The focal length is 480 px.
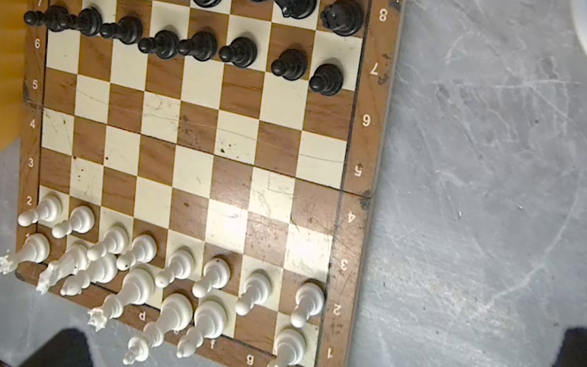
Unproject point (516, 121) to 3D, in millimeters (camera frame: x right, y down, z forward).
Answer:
(111, -29, 232)

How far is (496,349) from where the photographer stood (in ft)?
0.88

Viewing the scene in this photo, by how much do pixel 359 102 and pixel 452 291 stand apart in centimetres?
10.8

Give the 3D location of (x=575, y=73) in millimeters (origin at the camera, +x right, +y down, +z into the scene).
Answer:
(134, -49, 216)

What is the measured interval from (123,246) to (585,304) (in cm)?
26.0

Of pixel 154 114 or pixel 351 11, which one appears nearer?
pixel 351 11

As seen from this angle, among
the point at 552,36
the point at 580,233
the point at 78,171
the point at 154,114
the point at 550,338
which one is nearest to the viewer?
the point at 552,36

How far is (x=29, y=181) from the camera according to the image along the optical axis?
34.3cm

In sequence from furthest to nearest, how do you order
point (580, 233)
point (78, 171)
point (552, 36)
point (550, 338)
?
point (78, 171)
point (550, 338)
point (580, 233)
point (552, 36)

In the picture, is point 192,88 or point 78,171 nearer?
point 192,88

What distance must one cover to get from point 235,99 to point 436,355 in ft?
0.56

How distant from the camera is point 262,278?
0.29 metres

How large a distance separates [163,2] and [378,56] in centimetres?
12.9

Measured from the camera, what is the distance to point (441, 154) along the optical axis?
0.821 ft

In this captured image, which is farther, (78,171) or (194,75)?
(78,171)

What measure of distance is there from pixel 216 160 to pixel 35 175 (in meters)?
0.14

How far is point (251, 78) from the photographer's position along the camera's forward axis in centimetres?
26.2

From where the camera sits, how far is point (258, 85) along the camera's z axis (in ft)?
0.86

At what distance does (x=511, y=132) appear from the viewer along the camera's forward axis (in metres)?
0.23

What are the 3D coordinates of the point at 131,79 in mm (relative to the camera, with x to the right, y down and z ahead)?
(-98, -60, 291)

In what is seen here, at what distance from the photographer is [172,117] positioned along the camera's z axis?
0.943 ft

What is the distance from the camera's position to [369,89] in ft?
0.79
